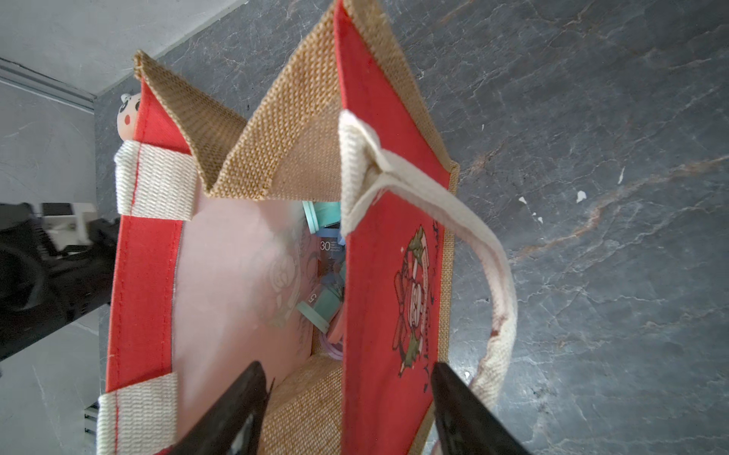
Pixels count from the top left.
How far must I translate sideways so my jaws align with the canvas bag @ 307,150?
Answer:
left: 1 inch
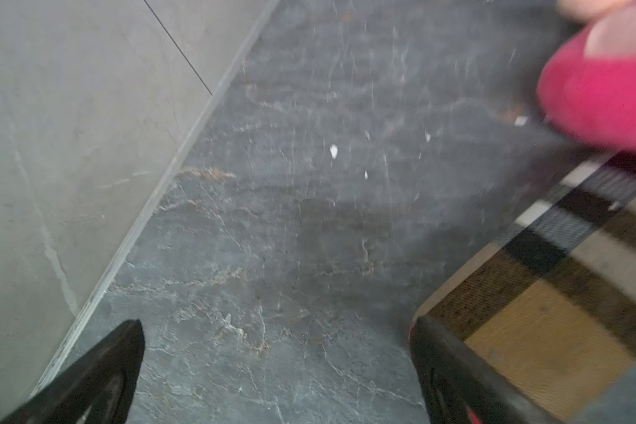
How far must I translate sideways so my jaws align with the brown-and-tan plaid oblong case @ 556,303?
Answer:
right: 5 inches
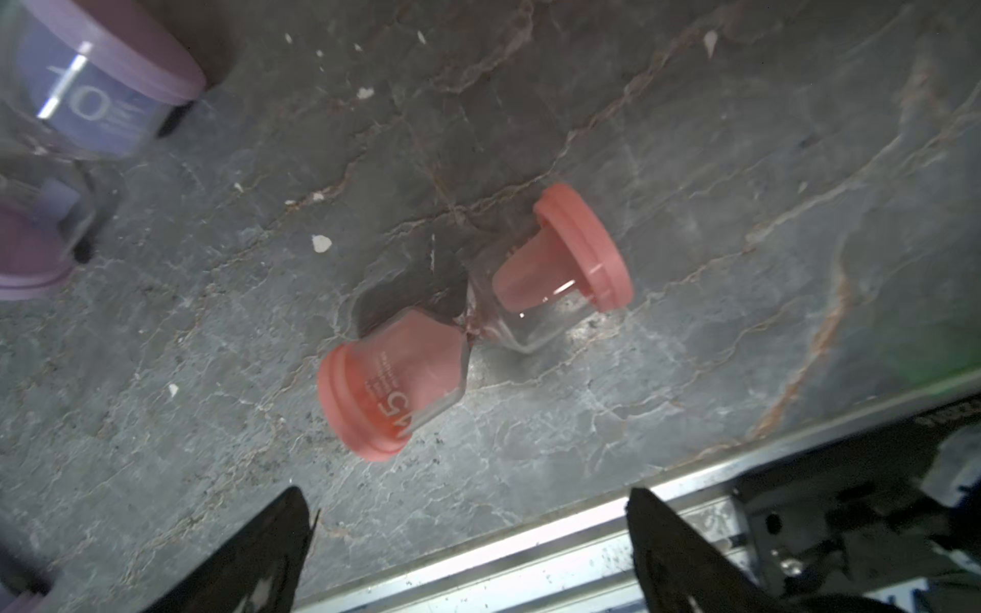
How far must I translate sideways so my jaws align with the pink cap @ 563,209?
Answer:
right: 1 inch
